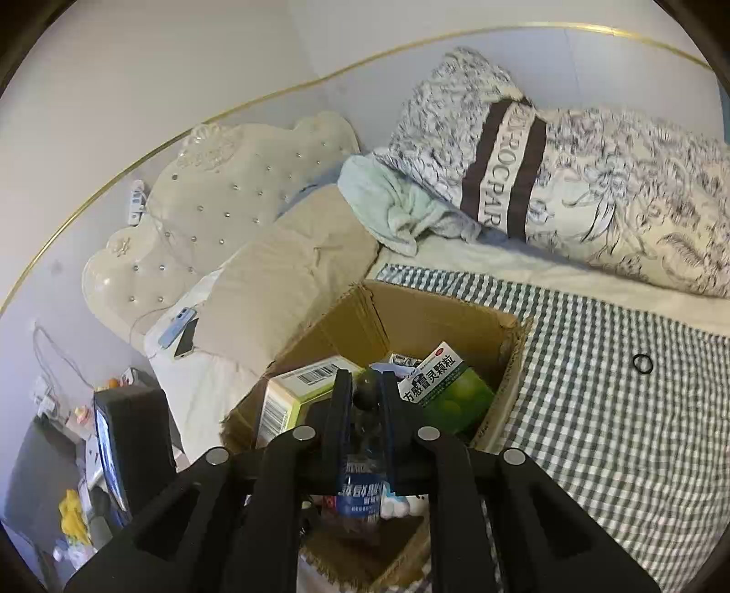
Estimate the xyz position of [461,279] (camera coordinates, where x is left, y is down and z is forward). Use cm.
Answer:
(-18.3, -5.1, 51.6)

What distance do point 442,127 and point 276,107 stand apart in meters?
1.037

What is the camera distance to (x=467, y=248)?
0.605 m

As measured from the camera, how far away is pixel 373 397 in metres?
0.106

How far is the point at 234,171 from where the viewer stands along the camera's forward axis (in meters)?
1.029

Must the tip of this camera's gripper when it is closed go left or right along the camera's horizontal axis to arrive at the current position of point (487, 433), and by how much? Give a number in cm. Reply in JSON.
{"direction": "right", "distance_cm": 9.3}

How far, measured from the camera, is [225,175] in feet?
3.300

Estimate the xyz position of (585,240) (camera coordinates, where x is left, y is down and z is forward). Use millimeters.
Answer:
(-369, -110, 357)

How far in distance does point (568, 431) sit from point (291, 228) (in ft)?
2.261

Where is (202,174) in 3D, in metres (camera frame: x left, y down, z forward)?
(0.679, -0.547, 0.941)

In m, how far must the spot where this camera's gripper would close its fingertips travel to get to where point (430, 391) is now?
0.134

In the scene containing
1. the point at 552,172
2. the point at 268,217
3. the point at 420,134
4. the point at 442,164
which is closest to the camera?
the point at 552,172

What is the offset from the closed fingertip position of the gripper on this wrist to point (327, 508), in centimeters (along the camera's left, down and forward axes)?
(3.9, 16.7, 9.9)

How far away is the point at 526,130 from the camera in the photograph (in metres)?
0.391

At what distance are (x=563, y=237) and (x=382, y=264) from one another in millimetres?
401

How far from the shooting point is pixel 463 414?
226mm

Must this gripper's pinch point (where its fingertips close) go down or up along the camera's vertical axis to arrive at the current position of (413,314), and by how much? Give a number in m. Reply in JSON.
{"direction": "up", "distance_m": 0.026}

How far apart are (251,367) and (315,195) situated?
525 millimetres

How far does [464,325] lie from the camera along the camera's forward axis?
297 millimetres

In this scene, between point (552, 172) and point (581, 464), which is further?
point (552, 172)

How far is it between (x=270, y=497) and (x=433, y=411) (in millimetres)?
209

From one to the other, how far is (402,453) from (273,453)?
36 millimetres

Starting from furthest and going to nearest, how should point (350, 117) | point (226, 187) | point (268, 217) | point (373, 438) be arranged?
point (350, 117) > point (268, 217) > point (226, 187) > point (373, 438)

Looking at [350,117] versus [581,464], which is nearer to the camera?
[581,464]

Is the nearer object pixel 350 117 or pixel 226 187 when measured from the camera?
pixel 226 187

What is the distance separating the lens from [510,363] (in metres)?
0.216

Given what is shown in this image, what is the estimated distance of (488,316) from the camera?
26.2cm
